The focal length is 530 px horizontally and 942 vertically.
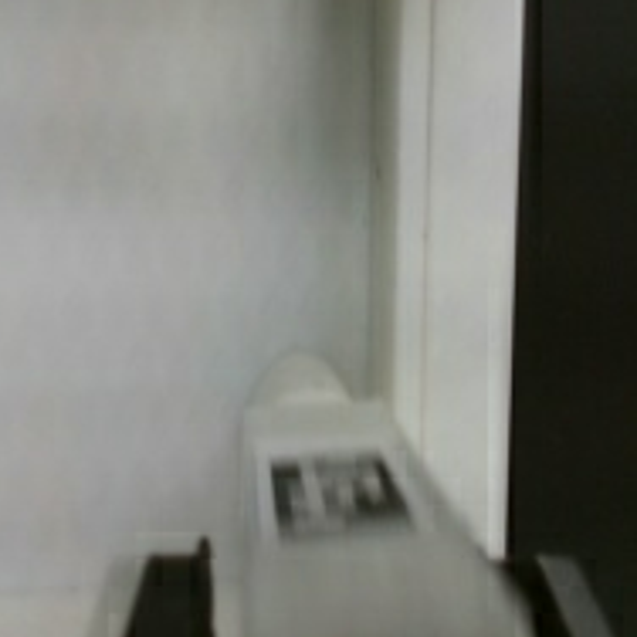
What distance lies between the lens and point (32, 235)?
0.451 ft

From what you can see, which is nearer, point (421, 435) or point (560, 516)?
point (421, 435)

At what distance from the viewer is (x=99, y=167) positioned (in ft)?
0.454

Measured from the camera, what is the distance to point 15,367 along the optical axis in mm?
139

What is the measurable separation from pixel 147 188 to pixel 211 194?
0.055ft

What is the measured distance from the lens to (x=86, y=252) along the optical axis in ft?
0.458

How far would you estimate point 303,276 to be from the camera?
5.81 inches

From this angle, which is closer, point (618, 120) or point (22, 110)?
point (22, 110)

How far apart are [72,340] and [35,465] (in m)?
0.022

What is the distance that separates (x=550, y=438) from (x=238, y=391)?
0.092 metres

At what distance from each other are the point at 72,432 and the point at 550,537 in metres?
0.138

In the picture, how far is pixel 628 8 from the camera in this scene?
0.154 metres

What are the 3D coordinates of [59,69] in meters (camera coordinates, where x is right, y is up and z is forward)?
(-0.066, 0.036, 0.135)

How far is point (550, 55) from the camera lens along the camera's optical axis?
0.500 feet

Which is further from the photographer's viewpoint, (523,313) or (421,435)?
(523,313)

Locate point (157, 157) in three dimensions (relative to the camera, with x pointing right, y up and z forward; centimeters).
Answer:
(-4.3, 2.4, 14.0)

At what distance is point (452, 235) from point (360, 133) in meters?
0.035

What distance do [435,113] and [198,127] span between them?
62 millimetres

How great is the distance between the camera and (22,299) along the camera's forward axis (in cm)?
13.8

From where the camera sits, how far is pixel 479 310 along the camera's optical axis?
0.125 metres

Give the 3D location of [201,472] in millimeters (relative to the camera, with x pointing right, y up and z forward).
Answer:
(-32, -24, 148)
